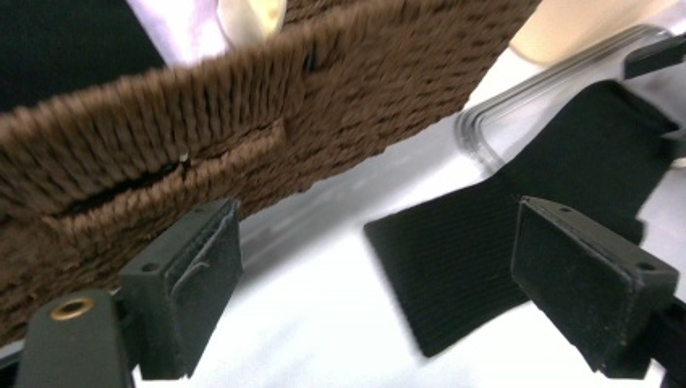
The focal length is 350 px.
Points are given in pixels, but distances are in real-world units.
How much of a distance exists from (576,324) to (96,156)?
0.117 meters

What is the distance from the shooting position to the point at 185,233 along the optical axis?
7.7 centimetres

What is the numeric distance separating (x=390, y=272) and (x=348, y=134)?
76mm

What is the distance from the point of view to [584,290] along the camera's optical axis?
72mm

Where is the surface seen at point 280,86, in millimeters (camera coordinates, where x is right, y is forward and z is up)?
(-19, 105, 32)

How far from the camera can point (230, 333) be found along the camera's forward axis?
160mm

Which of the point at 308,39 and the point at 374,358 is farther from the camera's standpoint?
the point at 374,358

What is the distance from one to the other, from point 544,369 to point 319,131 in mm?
166

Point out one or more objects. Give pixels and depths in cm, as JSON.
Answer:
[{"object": "black sock", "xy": [453, 261], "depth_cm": 19.6}]

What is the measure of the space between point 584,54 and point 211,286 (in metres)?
0.366

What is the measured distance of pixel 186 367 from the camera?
0.231 ft

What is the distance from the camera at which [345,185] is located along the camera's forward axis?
207mm

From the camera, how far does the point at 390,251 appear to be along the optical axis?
0.633 ft

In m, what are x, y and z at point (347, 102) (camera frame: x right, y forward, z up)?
(0.001, 0.149, 0.039)

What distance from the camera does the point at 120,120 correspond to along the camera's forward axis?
3.21 inches

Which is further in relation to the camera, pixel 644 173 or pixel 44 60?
pixel 644 173

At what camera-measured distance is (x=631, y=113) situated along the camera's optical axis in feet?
0.858

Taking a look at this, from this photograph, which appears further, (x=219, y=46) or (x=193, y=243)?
(x=219, y=46)
